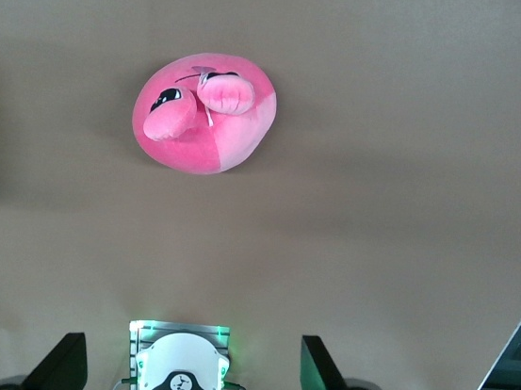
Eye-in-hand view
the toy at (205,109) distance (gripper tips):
267 millimeters
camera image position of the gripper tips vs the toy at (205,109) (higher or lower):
lower
